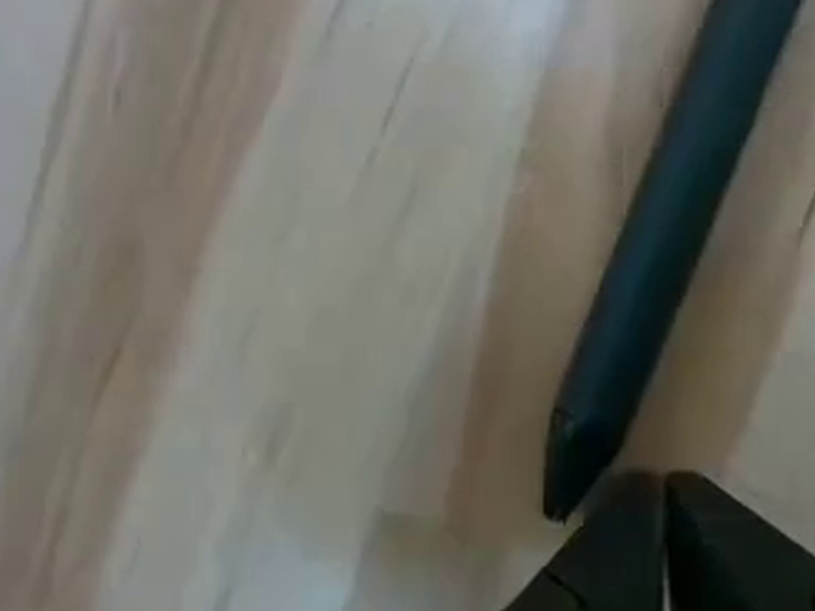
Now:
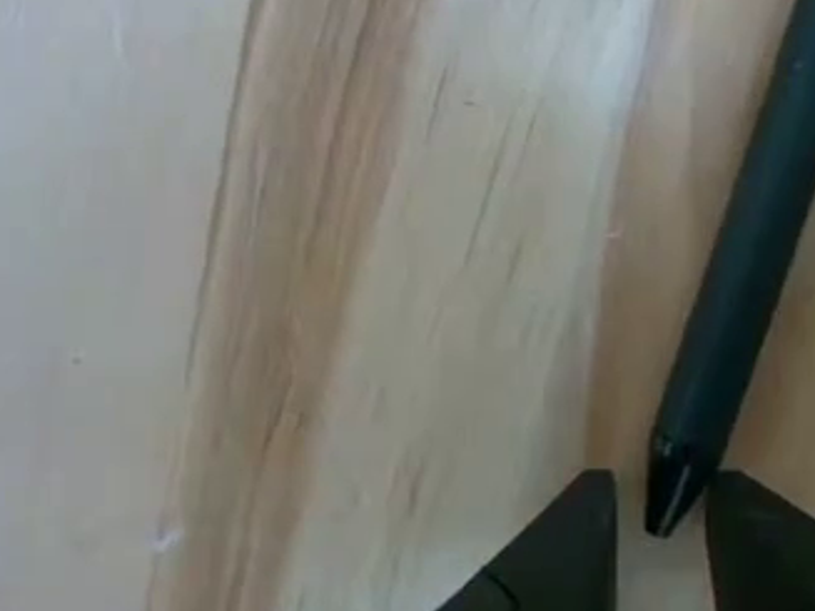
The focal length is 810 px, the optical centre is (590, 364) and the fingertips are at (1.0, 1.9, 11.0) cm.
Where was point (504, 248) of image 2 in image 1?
[395, 193]
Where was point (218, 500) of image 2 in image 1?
[40, 438]
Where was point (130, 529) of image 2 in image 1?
out of view
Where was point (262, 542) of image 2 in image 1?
[92, 491]
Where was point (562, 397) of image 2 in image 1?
[446, 355]
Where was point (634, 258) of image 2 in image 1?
[539, 217]
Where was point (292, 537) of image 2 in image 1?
[128, 488]
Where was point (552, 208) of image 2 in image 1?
[454, 148]
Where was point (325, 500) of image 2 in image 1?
[168, 448]
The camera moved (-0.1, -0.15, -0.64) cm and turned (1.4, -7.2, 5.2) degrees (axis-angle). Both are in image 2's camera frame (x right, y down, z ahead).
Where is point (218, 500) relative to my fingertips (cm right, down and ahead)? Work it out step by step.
Same point in image 1: (40, 438)
Lens distortion: small
Without the rotation = (40, 438) rotated by (-1.4, 7.2, -5.2) degrees = (185, 494)
Parallax in x = 185 − 218 = -33 px
Pixels from centre = 185 − 590 = -405 px
Depth = (focal length × move right − pixels from centre × move ahead) ÷ parallax = (810 × (-0.1) − (-405) × (-0.64)) ÷ (-33) = (-81 − 259.2) ÷ (-33) = -340.2 ÷ (-33) = 10.3 cm
Right of the camera = (x − centre x) × depth ÷ focal length = (218 − 590) × 10.3 ÷ 810 = -4.7 cm
Down from the camera = (y − centre y) × depth ÷ focal length = (500 − 364) × 10.3 ÷ 810 = 1.7 cm
Offset = (right, down, depth) − fingertips = (-4.7, 1.7, 10.3) − (1.0, 1.9, 11.0) = (-5.7, -0.2, -0.7) cm
Is that point where the fingertips would close? no
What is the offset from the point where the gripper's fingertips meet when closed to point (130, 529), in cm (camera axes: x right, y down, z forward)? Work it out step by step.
Same point in image 1: out of view, so can't triangulate
Depth by eye ≈ 9.6 cm
Right of the camera = (x − centre x) × depth ÷ focal length = (130 − 590) × 9.6 ÷ 810 = -5.5 cm
Down from the camera = (y − centre y) × depth ÷ focal length = (529 − 364) × 9.6 ÷ 810 = 2.0 cm
Offset = (right, down, depth) − fingertips = (-5.5, 2.0, 9.6) − (1.0, 1.9, 11.0) = (-6.5, 0.1, -1.4) cm
Is that point where the fingertips would close? no
